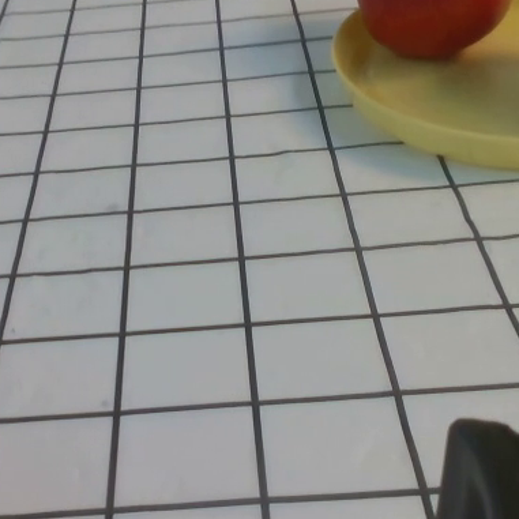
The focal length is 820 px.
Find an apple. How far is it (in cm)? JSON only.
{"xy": [422, 12], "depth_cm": 40.0}
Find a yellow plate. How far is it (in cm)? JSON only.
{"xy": [499, 108], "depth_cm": 40.3}
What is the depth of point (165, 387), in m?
0.294
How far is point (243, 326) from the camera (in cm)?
31.3
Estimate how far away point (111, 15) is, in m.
0.541
